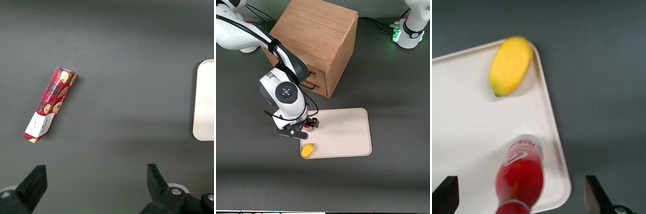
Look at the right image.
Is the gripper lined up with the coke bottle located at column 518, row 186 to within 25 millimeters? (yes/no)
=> yes
